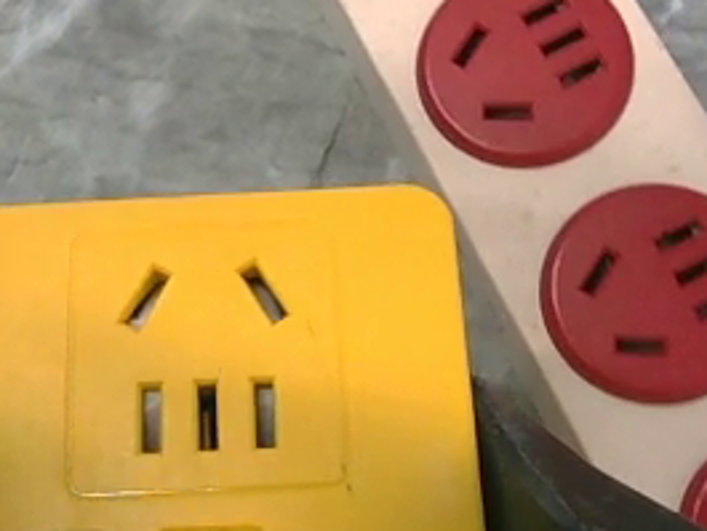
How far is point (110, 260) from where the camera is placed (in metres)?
0.120

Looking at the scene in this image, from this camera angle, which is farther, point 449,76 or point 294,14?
point 294,14

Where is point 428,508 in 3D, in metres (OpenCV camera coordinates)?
(0.008, 0.026, 0.111)

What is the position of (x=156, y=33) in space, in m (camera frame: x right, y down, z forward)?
(-0.041, -0.048, 0.216)

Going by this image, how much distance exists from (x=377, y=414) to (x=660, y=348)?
0.254ft

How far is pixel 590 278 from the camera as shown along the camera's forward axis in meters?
0.178

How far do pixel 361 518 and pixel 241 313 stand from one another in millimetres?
26

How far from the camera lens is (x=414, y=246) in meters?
0.122

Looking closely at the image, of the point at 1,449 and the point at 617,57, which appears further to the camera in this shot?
the point at 617,57

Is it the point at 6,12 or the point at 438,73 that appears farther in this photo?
the point at 6,12

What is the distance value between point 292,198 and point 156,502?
3.8 centimetres

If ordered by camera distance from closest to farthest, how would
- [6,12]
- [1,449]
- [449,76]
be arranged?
[1,449] → [449,76] → [6,12]

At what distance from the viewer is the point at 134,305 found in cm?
11.9

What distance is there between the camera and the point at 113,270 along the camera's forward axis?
12.0cm

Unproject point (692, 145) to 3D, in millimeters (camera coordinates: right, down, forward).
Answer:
(57, -20, 182)

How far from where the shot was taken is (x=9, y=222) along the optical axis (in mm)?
121

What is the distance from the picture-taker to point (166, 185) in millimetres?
210

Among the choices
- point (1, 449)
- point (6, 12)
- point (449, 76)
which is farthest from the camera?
point (6, 12)

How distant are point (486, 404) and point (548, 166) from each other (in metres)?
0.064

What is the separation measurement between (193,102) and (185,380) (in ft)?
0.359

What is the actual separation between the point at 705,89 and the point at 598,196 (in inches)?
2.20

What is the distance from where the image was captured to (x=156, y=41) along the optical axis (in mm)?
216

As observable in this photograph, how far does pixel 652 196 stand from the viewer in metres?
0.179
